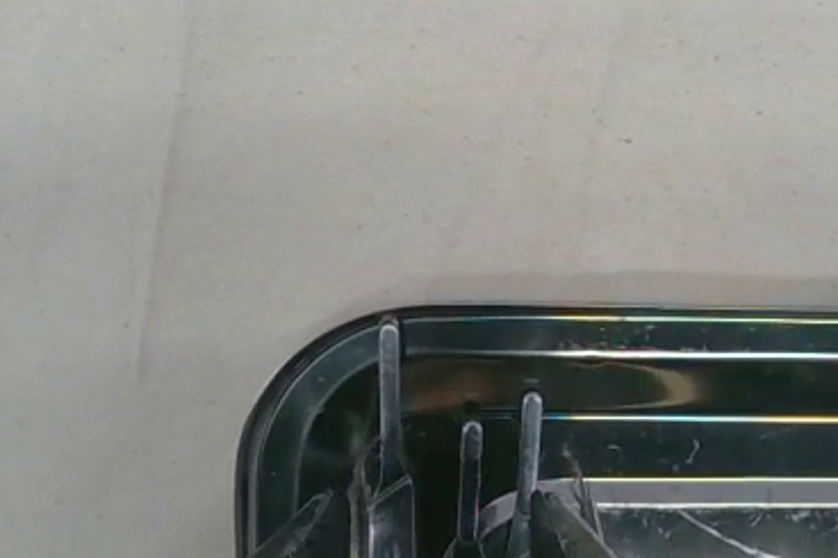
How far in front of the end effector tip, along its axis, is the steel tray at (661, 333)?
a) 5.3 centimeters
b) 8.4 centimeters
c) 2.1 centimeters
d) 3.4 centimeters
d
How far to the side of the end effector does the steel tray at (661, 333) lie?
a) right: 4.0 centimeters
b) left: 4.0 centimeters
a
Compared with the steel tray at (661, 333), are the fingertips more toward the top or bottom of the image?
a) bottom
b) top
a
